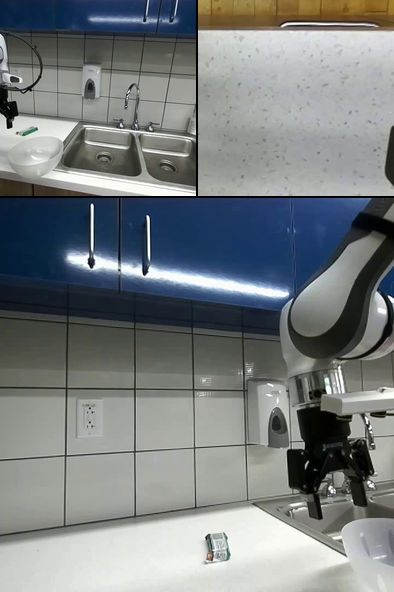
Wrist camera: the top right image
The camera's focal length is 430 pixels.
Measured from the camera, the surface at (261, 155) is 0.34 m away.
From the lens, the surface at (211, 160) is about 0.33 m away.
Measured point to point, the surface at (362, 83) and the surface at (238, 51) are 0.09 m apart.
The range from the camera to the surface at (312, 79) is 0.33 m.
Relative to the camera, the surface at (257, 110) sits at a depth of 0.33 m.
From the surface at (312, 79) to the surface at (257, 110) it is 0.05 m.
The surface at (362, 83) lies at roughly 0.34 m from the camera.
